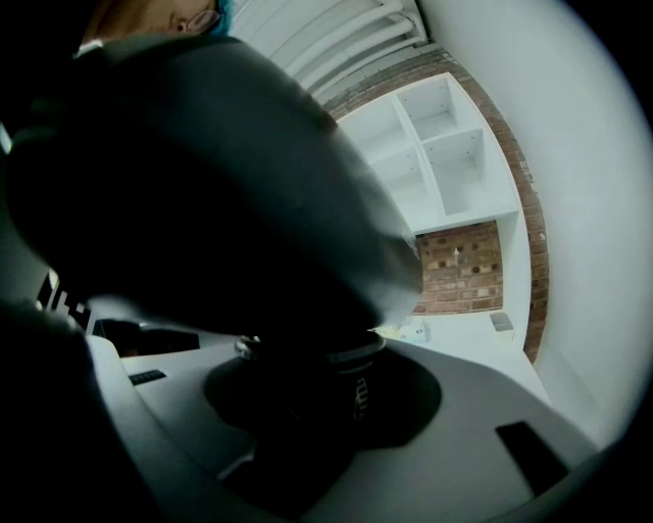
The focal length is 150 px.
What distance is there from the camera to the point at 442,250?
0.708 metres

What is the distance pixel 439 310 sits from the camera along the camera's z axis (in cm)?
72.9

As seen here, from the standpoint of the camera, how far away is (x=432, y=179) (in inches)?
18.42

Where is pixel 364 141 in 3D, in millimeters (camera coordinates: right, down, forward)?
(237, -726, 815)

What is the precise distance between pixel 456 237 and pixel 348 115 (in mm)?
834

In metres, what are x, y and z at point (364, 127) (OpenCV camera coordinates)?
(0.211, -0.729, 0.696)

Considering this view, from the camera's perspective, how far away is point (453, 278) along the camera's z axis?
68.0 cm

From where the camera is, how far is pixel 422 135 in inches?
24.44

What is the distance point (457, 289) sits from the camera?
669 mm

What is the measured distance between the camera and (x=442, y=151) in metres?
0.491

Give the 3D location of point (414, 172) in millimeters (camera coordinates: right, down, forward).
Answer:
(456, -445, 677)

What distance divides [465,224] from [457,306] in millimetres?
453

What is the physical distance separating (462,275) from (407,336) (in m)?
0.432

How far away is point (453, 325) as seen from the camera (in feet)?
1.976

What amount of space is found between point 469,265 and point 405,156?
0.621 meters

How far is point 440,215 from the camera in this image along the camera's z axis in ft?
1.528

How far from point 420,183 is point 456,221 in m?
0.355
